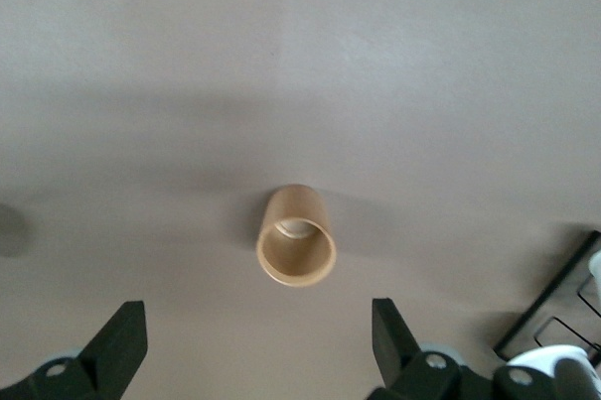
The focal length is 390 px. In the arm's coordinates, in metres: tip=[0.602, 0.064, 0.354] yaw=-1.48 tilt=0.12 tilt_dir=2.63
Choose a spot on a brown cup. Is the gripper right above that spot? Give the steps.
Brown cup: pixel (295, 245)
Going straight down, the gripper lands at: (291, 152)
Error right in the image: about 0.005 m
Error up in the image: about -0.115 m
Image right, in the arm's axes = (cos(yaw), sin(yaw)) = (cos(-1.48), sin(-1.48)) = (0.091, -0.996)
Image up, in the arm's axes = (-sin(yaw), cos(yaw)) = (0.996, 0.091)
Move = error right * image right + error up * image up = 0.005 * (0.091, -0.996) + (-0.115) * (0.996, 0.091) = (-0.114, -0.015) m
Goal = tip + move = (0.602, 0.064) + (-0.114, -0.015) = (0.488, 0.049) m
Distance to move = sqrt((-0.114)^2 + (-0.015)^2) = 0.115 m
Lined up (within 0.02 m)? 0.115 >= 0.02, so no
